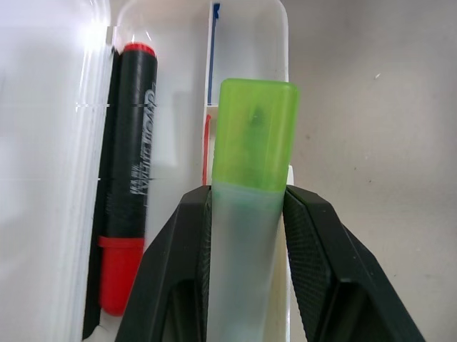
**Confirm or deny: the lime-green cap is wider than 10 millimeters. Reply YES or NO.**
YES

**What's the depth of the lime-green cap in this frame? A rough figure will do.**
about 90 millimeters

